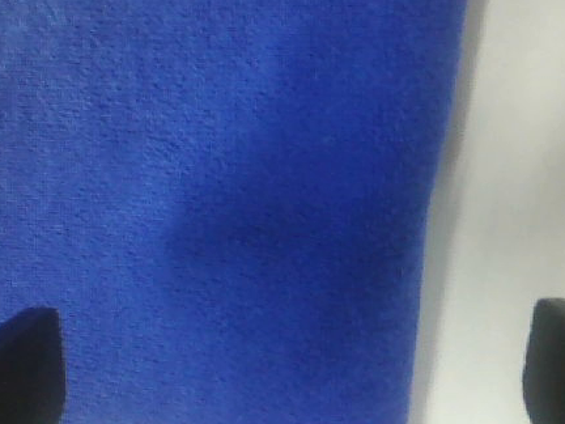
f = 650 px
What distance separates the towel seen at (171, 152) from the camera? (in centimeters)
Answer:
Approx. 14.1 cm
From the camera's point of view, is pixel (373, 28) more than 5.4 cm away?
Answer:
Yes
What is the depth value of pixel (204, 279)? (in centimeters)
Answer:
Approx. 14.8 cm
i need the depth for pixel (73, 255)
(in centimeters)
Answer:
Approx. 15.5 cm
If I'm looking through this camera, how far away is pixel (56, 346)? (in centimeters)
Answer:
Approx. 12.2 cm
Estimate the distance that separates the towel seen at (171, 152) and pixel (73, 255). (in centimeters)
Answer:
Approx. 3.7 cm
